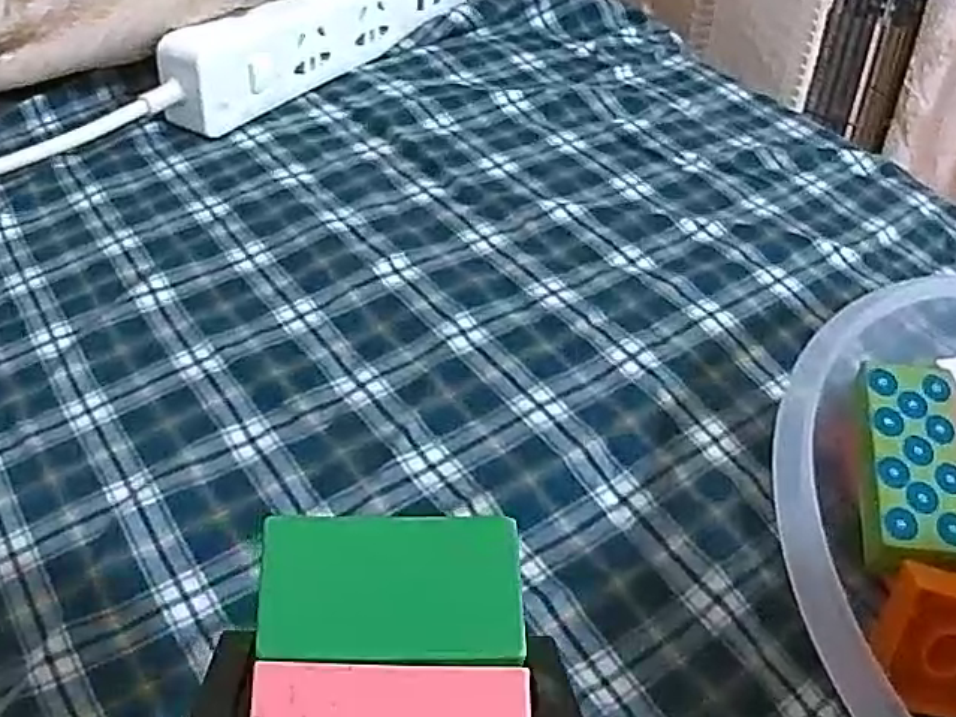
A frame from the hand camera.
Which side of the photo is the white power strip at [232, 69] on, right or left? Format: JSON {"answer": "left"}
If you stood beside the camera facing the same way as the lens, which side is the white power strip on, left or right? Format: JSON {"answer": "left"}
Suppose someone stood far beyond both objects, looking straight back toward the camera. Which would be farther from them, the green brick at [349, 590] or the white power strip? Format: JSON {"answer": "the green brick"}
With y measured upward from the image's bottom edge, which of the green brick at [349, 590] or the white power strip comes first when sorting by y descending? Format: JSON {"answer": "the white power strip"}
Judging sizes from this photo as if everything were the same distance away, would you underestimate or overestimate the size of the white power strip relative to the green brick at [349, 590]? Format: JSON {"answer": "underestimate"}
